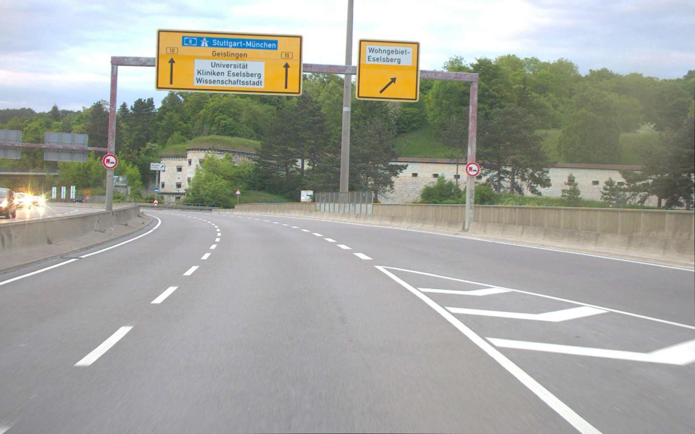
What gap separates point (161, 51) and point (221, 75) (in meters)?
2.48

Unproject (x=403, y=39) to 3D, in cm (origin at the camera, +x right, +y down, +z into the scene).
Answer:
(232, -685, 4943)

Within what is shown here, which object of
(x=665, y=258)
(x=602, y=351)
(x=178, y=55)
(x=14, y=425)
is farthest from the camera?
(x=178, y=55)

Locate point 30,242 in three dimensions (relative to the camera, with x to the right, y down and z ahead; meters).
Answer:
(-7.03, 0.66, 27.74)

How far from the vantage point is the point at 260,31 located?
2010 inches

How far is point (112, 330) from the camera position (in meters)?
13.6

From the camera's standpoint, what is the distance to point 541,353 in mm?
11954

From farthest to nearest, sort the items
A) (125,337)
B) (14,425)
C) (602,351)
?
(125,337) > (602,351) > (14,425)

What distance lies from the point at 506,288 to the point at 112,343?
8.91m

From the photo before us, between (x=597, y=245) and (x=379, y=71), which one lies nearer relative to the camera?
(x=597, y=245)

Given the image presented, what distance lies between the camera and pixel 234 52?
4891cm

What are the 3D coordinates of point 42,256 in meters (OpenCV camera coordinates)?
(-6.29, 0.91, 25.79)

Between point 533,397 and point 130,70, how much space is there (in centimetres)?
4109

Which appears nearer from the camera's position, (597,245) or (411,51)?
(597,245)

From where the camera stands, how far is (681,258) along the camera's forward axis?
28.5 m

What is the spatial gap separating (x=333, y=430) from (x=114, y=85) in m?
42.0

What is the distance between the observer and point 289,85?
161 feet

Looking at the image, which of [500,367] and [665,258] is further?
[665,258]

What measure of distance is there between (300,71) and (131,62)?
6.65 m

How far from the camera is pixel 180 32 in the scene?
48.7m

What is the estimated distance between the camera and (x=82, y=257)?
2698 centimetres

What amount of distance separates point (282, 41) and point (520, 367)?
3914 centimetres

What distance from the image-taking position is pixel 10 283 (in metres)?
19.7
